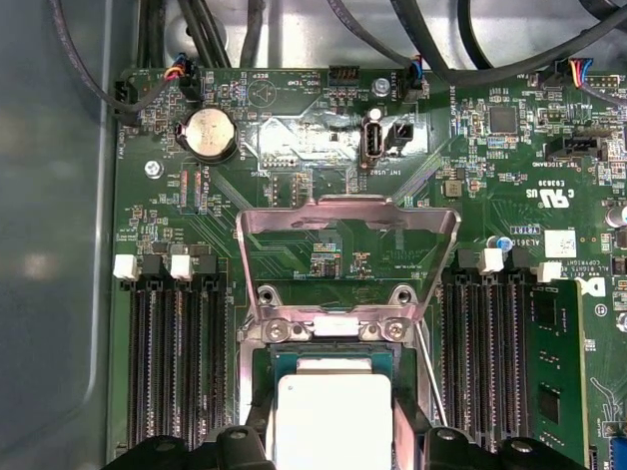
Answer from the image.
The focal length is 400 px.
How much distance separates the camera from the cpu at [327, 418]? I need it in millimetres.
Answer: Approx. 145 millimetres
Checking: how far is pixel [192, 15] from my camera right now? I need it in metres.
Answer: Approx. 0.179 metres
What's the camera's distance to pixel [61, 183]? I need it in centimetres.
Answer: Approx. 13.2 centimetres
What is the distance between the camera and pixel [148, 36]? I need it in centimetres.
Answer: Approx. 18.4 centimetres
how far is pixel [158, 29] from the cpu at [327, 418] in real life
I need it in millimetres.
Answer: Approx. 186 millimetres
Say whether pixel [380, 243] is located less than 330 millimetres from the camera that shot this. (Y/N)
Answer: Y
